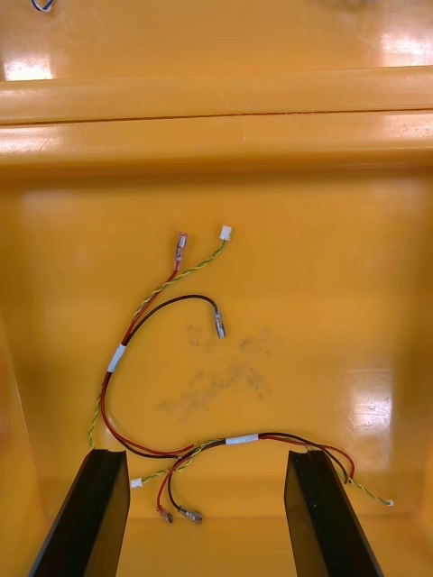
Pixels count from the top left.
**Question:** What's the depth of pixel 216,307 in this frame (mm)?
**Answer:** Approximately 229 millimeters.

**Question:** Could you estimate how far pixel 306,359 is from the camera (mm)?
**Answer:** Approximately 241 millimeters.

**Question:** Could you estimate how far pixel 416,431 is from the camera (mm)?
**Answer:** Approximately 258 millimeters.

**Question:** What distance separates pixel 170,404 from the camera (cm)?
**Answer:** Approximately 25.2 centimeters.

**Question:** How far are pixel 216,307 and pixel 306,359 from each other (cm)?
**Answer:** Approximately 7.2 centimeters.

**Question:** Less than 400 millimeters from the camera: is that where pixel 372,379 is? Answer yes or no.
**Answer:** Yes.

